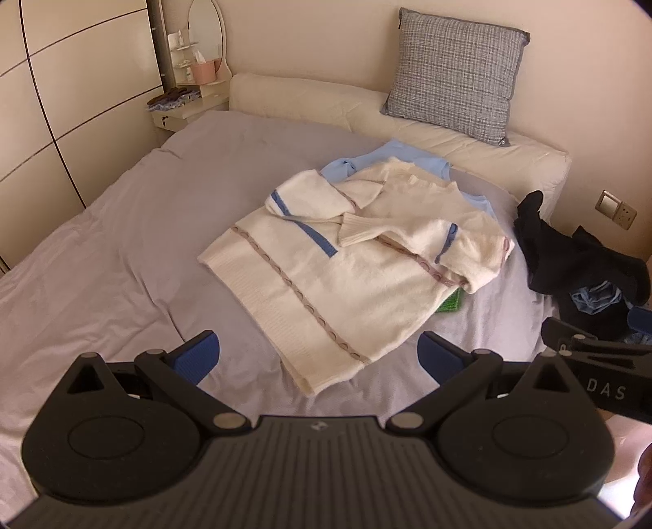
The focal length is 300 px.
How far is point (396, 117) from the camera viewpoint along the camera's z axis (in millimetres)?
887

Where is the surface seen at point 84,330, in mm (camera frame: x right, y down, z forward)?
(-605, 173, 579)

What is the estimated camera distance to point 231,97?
1.28 meters

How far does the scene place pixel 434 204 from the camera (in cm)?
66.2

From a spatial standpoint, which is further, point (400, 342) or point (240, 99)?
point (240, 99)

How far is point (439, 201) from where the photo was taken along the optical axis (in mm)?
668

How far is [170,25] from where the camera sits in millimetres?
1359

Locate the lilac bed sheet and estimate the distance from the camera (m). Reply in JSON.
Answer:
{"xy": [102, 252], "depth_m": 0.768}

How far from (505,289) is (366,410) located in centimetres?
38.6

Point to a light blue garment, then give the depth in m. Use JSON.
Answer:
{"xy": [397, 150], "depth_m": 0.832}

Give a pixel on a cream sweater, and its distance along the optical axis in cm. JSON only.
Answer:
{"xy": [346, 269], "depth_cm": 61.0}

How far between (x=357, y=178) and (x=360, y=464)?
0.73 metres

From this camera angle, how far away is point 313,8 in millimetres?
897

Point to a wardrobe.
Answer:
[73, 102]

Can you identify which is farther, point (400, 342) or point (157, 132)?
point (157, 132)

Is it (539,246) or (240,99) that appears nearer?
(539,246)

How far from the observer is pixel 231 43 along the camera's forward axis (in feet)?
4.08

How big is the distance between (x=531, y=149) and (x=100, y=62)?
2.21 metres

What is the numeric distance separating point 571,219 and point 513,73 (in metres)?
0.55

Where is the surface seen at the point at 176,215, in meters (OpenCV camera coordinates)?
(-0.402, -0.130, 0.759)

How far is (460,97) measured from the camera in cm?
71.4
